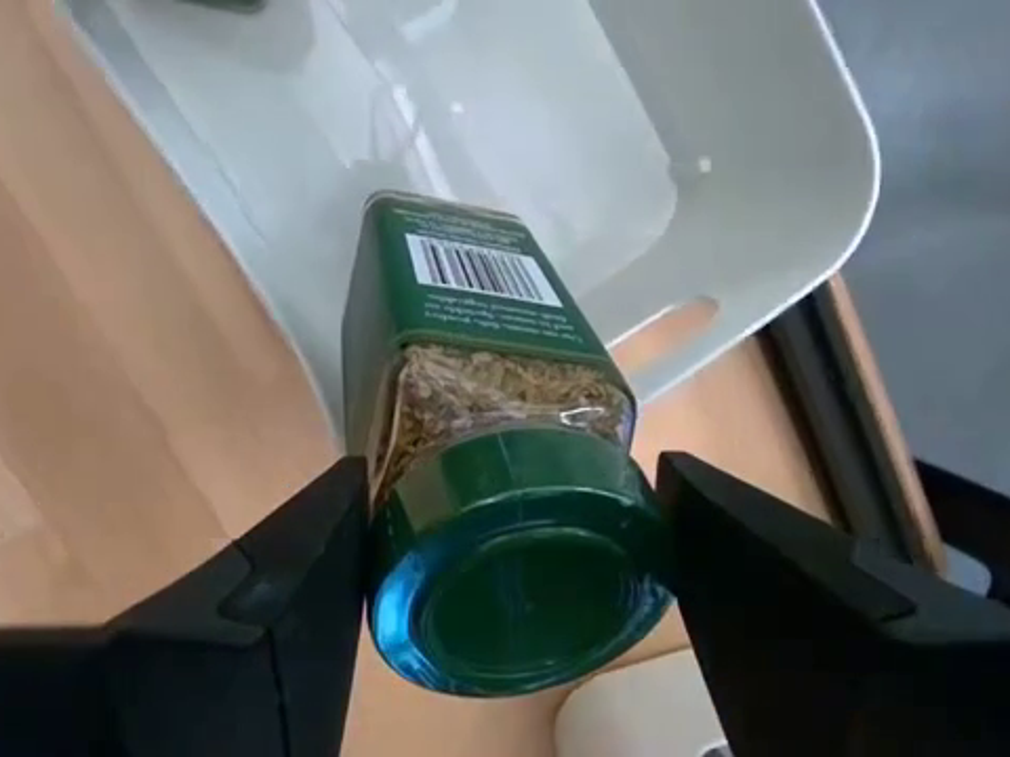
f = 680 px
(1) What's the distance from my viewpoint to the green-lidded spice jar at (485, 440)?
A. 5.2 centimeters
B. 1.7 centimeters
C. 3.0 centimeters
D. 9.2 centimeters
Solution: D
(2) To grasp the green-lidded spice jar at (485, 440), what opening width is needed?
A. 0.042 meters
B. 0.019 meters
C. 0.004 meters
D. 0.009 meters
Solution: A
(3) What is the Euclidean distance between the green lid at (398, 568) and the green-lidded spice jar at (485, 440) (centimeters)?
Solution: 2.0 centimeters
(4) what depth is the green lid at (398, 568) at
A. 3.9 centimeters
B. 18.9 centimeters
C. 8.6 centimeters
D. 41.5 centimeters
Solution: C
